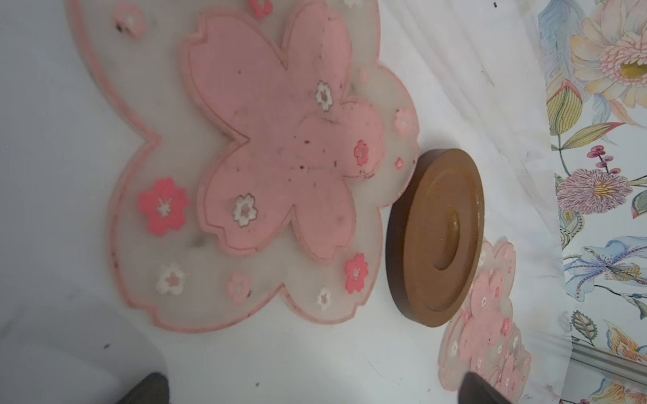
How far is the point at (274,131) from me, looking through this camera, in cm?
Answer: Roughly 11.6 cm from the viewpoint.
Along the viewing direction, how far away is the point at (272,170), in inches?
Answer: Around 4.6 in.
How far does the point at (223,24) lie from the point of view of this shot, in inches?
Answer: Around 4.0 in.
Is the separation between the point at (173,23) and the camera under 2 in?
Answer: no
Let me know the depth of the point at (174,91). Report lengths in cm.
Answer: It's about 9.1 cm away.
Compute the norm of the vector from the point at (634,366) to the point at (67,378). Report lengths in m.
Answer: About 0.970 m apart.
